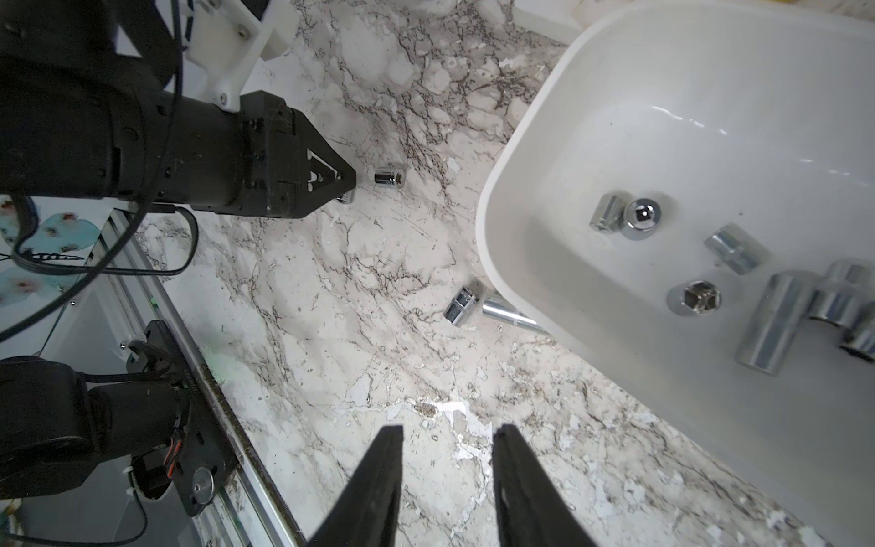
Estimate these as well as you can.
### For alignment with the small socket seen at (x=642, y=215), how should the TCP move sideways and vertically in the tool frame? (Unit: m) Digits only. Use signs: + is right and down.
[0.118, -0.035]

### The small socket seen at (x=642, y=215) is how far from the camera? (Unit: m) Digits only.
0.179

